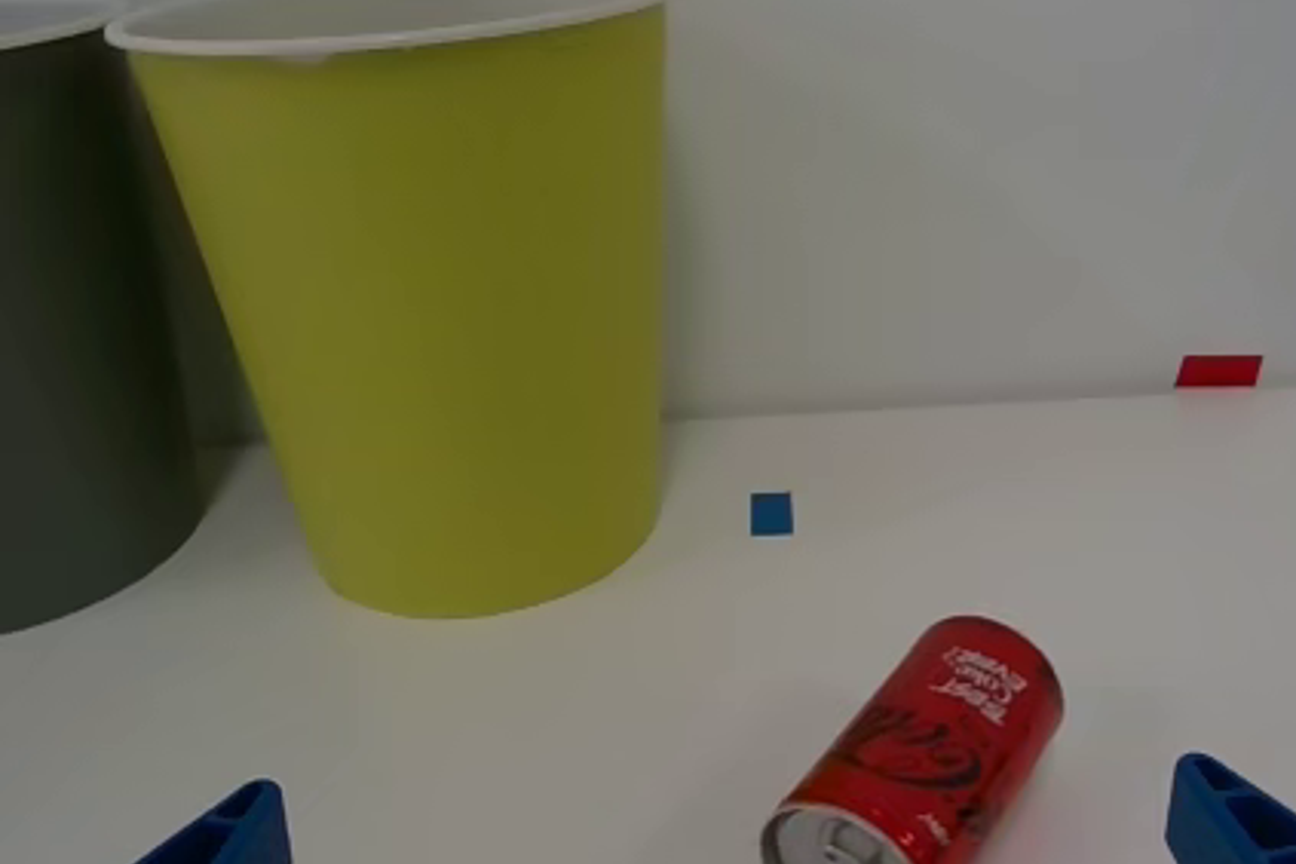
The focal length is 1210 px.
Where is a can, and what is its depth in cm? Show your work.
Location: (890, 825)
Opposite edges: (841, 738), (990, 829)
Size in the image = sqrt((990 - 841)^2 + (829 - 738)^2) = 175 px
True size: about 4.8 cm
Depth = focal length * true size / size in the image = 1210 * 4.8 / 175 = 33.2 cm
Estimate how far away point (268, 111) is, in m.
0.376
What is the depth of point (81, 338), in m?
0.475
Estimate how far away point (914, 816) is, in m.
0.318
